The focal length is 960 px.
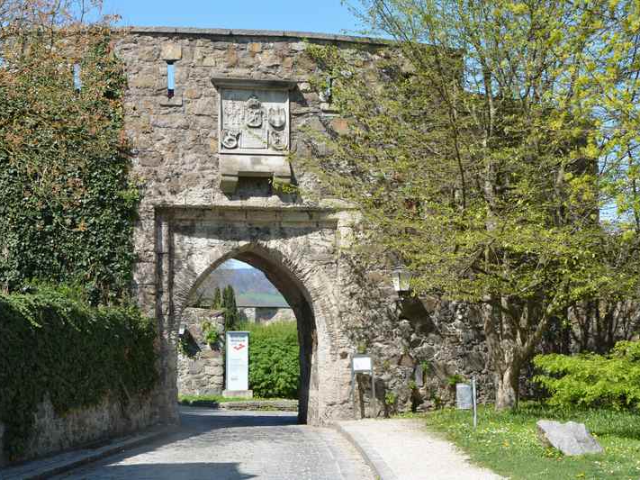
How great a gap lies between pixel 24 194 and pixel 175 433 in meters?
4.52

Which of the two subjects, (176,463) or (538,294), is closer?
(176,463)

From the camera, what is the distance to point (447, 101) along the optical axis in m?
13.6

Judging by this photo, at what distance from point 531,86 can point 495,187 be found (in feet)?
5.28

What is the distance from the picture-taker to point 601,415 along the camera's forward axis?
14.2 metres

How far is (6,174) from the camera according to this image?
15.3 m

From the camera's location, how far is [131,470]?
10.2 m

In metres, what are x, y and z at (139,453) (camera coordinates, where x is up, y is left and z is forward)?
(-2.69, 2.28, 12.12)

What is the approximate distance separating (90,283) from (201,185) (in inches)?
97.0

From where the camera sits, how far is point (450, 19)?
14377 mm

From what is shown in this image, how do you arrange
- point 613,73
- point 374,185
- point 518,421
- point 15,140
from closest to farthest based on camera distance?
1. point 613,73
2. point 15,140
3. point 518,421
4. point 374,185

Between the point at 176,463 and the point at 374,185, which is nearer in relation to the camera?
the point at 176,463

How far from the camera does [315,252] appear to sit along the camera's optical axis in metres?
16.9

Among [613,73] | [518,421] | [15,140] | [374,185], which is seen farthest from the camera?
[374,185]

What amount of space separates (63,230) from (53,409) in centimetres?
443

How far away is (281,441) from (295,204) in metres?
4.63

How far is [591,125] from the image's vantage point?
1216 cm

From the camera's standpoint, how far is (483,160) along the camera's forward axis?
45.8 feet

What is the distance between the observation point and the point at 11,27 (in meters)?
12.1

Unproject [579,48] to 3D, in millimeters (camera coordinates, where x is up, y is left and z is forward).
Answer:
(2247, -3038, 11301)

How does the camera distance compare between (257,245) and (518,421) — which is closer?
(518,421)

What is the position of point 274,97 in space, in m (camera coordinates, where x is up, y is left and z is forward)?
(2.45, 0.78, 16.56)

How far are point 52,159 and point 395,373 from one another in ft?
22.7
